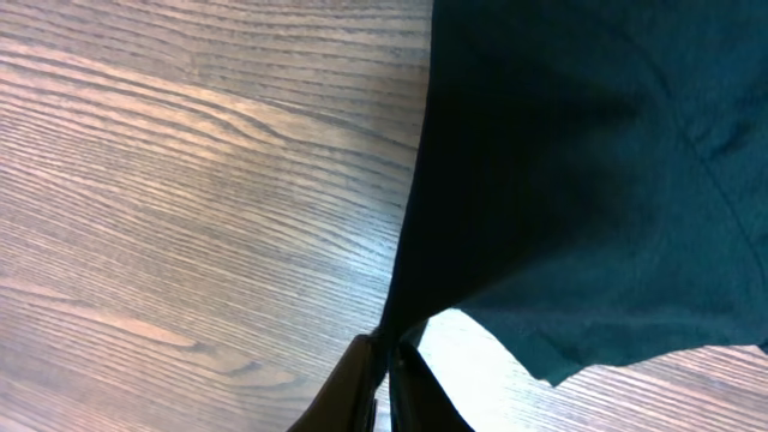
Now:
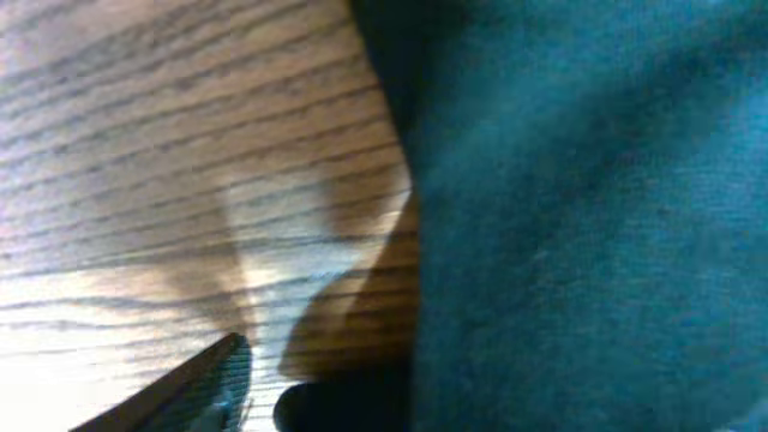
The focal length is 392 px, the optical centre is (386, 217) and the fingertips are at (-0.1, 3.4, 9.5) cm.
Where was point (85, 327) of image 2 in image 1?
[237, 131]
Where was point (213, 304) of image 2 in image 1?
[304, 146]
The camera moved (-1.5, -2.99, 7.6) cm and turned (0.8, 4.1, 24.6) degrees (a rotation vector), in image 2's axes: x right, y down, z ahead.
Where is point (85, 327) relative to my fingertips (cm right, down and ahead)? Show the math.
Same point in image 1: (237, 131)
Lens distortion: small
With the camera's turn undone = (237, 131) rotated by (-0.8, -4.1, -24.6) degrees = (183, 212)
Shift in y = 212 − 327 = -115 px
Pixels from centre = 212 − 217 = -5 px
Depth = (focal length × move down − pixels from centre × move ahead) ÷ shift = (392 × (-2.99) − (-5) × 7.6) ÷ (-115) = (-1172.08 − (-38)) ÷ (-115) = -1134.08 ÷ (-115) = 9.9 cm
Right of the camera ≈ -7.8 cm
Down from the camera ≈ 2.8 cm
Offset = (right, down, depth) − fingertips = (-7.8, 2.8, 9.9) − (-0.1, 3.4, 9.5) = (-7.7, -0.6, 0.4) cm
Between the fingers? no
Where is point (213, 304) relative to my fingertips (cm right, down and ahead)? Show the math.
Same point in image 1: (304, 146)
Lens distortion: small
With the camera's turn undone = (304, 146) rotated by (-0.8, -4.1, -24.6) degrees = (254, 197)
Shift in y = 197 − 304 = -107 px
Pixels from centre = 197 − 217 = -20 px
Depth = (focal length × move down − pixels from centre × move ahead) ÷ shift = (392 × (-2.99) − (-20) × 7.6) ÷ (-107) = (-1172.08 − (-152)) ÷ (-107) = -1020.08 ÷ (-107) = 9.5 cm
Right of the camera = (x − centre x) × depth ÷ focal length = (213 − 386) × 9.5 ÷ 392 = -4.2 cm
Down from the camera = (y − centre y) × depth ÷ focal length = (304 − 217) × 9.5 ÷ 392 = 2.1 cm
Offset = (right, down, depth) − fingertips = (-4.2, 2.1, 9.5) − (-0.1, 3.4, 9.5) = (-4.1, -1.3, 0.0) cm
Between the fingers? maybe
